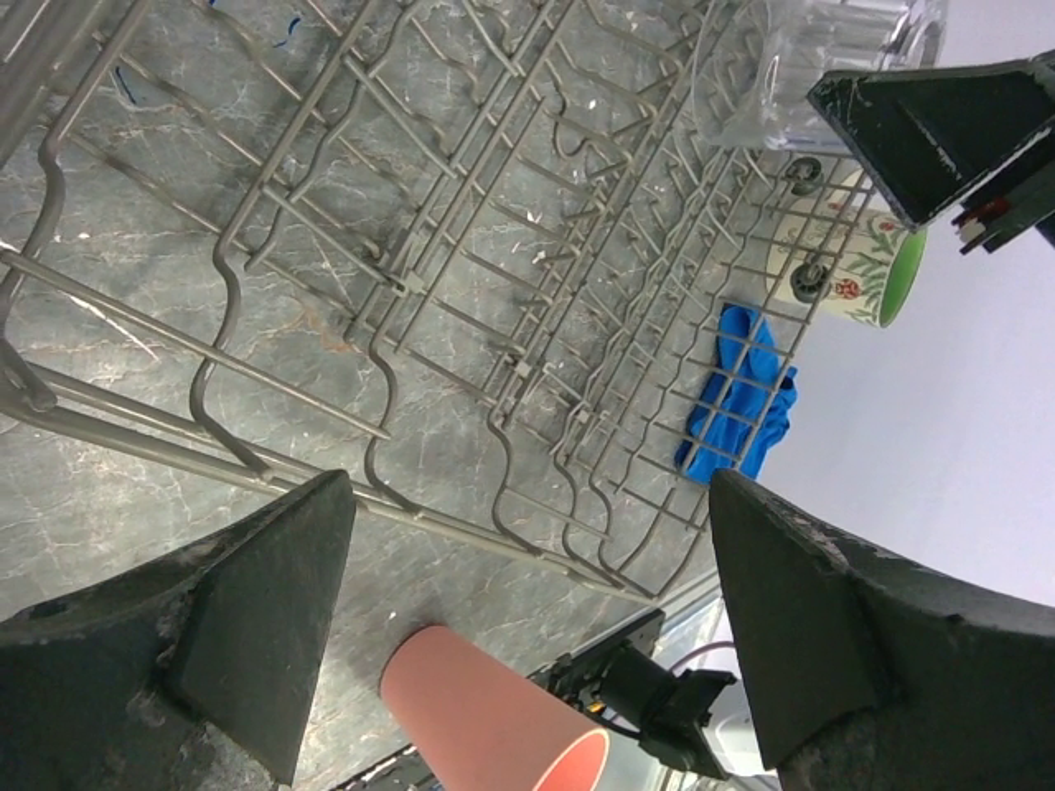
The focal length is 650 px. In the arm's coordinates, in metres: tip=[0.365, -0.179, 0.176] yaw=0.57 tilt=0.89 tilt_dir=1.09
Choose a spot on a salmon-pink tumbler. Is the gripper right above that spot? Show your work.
Salmon-pink tumbler: at (488, 729)
Where the gripper would land: (218, 311)
Offset right in the image ≈ 0.056 m
Offset up in the image ≈ -0.238 m
Image right, in the arm's axes = (cos(yaw), sin(yaw)) = (cos(0.57), sin(0.57)) = (0.842, 0.540)
Image up, in the arm's axes = (-sin(yaw), cos(yaw)) = (-0.540, 0.842)
Move = offset right * image right + offset up * image up = 0.056 * (0.842, 0.540) + (-0.238) * (-0.540, 0.842) = (0.176, -0.170) m
Target = tip + move = (0.365, -0.179) + (0.176, -0.170) = (0.541, -0.349) m
Length of the move = sqrt(0.176^2 + (-0.170)^2) = 0.245 m
Lined up (within 0.02 m)? 0.245 >= 0.02, so no
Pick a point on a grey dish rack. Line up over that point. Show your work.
Grey dish rack: at (426, 248)
Where the gripper would land: (218, 311)
Offset right in the image ≈ 0.095 m
Offset up in the image ≈ 0.008 m
Image right, in the arm's axes = (cos(yaw), sin(yaw)) = (cos(0.57), sin(0.57)) = (0.842, 0.540)
Image up, in the arm's axes = (-sin(yaw), cos(yaw)) = (-0.540, 0.842)
Move = offset right * image right + offset up * image up = 0.095 * (0.842, 0.540) + 0.008 * (-0.540, 0.842) = (0.076, 0.058) m
Target = tip + move = (0.365, -0.179) + (0.076, 0.058) = (0.441, -0.121) m
Length of the move = sqrt(0.076^2 + 0.058^2) = 0.096 m
Already lined up (within 0.02 m)? 0.096 >= 0.02, so no
